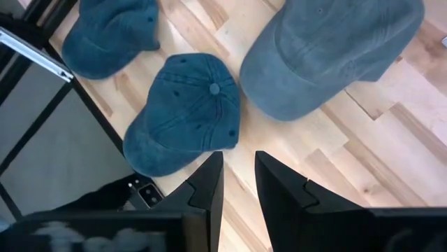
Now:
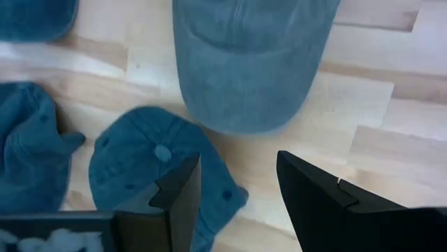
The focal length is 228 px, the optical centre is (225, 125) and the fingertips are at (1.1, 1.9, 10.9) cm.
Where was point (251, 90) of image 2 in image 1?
[282, 91]
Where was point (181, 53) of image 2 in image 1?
[260, 46]
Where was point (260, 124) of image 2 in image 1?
[273, 112]
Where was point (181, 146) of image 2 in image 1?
[226, 92]
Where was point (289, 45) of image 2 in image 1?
[316, 83]
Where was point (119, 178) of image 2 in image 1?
[177, 85]
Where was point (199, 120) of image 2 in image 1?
[242, 86]
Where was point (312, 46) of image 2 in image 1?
[326, 92]
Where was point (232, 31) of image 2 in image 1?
[296, 56]
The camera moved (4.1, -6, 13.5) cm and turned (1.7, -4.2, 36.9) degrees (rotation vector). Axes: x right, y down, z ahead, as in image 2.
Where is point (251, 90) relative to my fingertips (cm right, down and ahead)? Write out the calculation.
Same point in image 1: (282, 91)
Lens distortion: small
With the camera's turn undone = (282, 91) rotated by (-1.7, 4.2, -36.9) degrees = (268, 64)
Disparity in y = 64 − 90 = -26 px
Pixels from centre = 64 − 125 = -61 px
Depth = (focal length × move down − pixels from centre × move ahead) / disparity = (228 × (-6) − (-61) × 13.5) / (-26) = (-1368 − (-823.5)) / (-26) = -544.5 / (-26) = 20.9 cm
Right of the camera = (x − centre x) × depth / focal length = (251 − 225) × 20.9 / 228 = 2.4 cm
Down from the camera = (y − centre y) × depth / focal length = (90 − 125) × 20.9 / 228 = -3.2 cm
From the fingertips = (right, down, depth) − fingertips = (2.4, -3.2, 20.9) − (1.1, 1.9, 10.9) = (1.3, -5.1, 10.0) cm
Between the fingers? no
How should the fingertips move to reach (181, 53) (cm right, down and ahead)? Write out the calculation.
Same point in image 1: (260, 46)
Lens distortion: small
With the camera's turn undone = (260, 46) rotated by (-1.7, 4.2, -36.9) degrees = (223, 42)
Disparity in x = 223 − 181 = 42 px
Pixels from centre = 223 − 225 = -2 px
Depth = (focal length × move right − pixels from centre × move ahead) / disparity = (228 × 4.1 − (-2) × 13.5) / 42 = (934.8 − (-27)) / 42 = 961.8 / 42 = 22.9 cm
Right of the camera = (x − centre x) × depth / focal length = (181 − 225) × 22.9 / 228 = -4.4 cm
Down from the camera = (y − centre y) × depth / focal length = (53 − 125) × 22.9 / 228 = -7.2 cm
From the fingertips = (right, down, depth) − fingertips = (-4.4, -7.2, 22.9) − (1.1, 1.9, 10.9) = (-5.5, -9.1, 12.0) cm
Between the fingers? no
